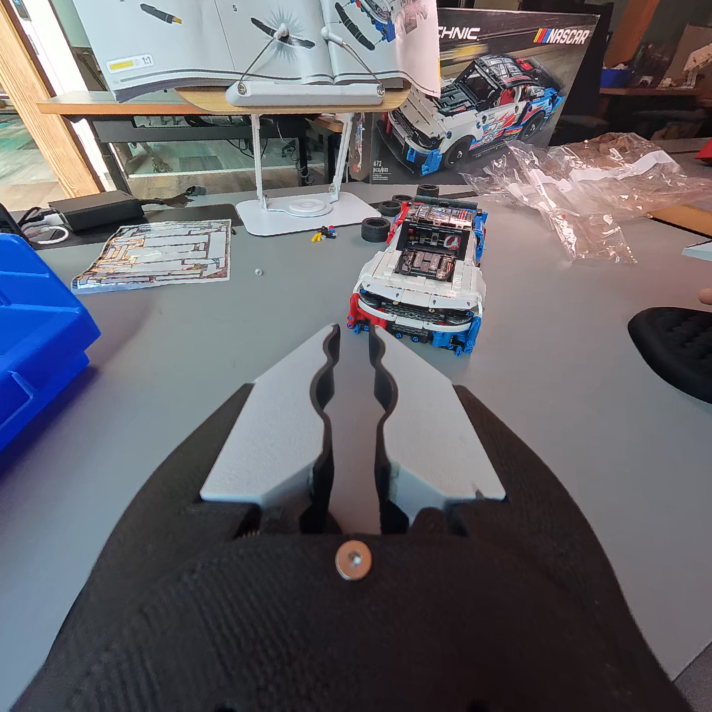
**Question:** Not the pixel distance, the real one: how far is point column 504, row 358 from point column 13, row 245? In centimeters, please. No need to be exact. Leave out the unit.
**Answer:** 37

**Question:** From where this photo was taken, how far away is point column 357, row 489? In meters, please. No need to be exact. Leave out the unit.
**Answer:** 0.18

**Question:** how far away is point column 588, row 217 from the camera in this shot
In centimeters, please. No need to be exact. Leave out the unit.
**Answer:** 47

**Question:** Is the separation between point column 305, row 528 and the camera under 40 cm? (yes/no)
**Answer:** yes

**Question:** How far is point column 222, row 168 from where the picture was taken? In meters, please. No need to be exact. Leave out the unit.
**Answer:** 3.39

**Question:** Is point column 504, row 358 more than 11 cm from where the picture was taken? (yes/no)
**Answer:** yes

